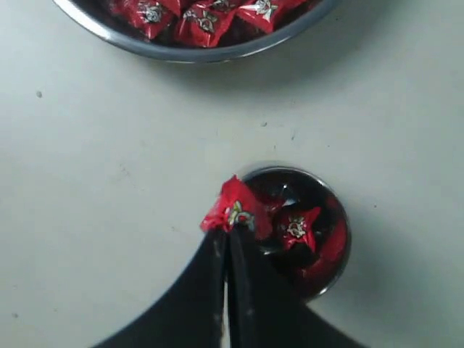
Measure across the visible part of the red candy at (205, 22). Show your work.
Physical size ≈ 2.9 cm
Edge pixels: (183, 15), (227, 29)
Apparent size = √((227 - 183)² + (29 - 15)²) = 46 px
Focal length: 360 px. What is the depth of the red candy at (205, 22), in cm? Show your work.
Distance from the camera = focal length · physical size / apparent size = 360 · 2.9 / 46 = 22.7 cm
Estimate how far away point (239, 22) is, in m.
0.237
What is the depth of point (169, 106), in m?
0.252
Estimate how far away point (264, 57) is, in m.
0.250
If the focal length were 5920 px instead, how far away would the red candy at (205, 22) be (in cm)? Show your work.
Distance from the camera = focal length · physical size / apparent size = 5920 · 2.9 / 46 = 373.2 cm
